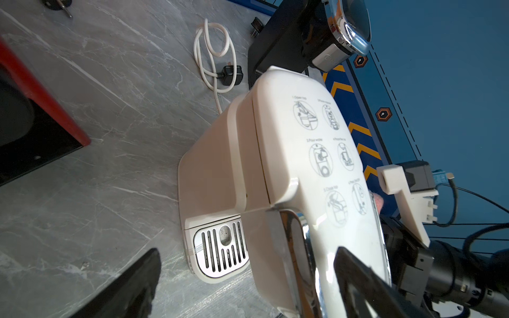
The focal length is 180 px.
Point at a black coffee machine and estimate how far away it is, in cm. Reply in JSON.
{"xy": [315, 32], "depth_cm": 30.8}
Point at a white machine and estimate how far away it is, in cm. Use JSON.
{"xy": [276, 198], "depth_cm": 11.0}
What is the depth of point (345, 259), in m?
0.09
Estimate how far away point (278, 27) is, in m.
0.38
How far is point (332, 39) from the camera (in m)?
0.29
